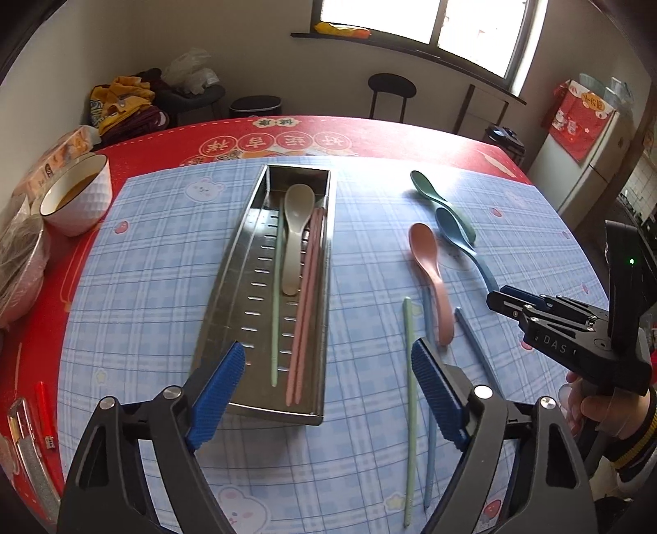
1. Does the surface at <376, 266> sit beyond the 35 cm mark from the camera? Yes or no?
No.
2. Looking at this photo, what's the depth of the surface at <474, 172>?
Roughly 46.2 cm.
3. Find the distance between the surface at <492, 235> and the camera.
Roughly 34.1 cm.
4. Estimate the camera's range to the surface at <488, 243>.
Roughly 32.7 cm.
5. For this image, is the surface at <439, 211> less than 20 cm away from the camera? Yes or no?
No.
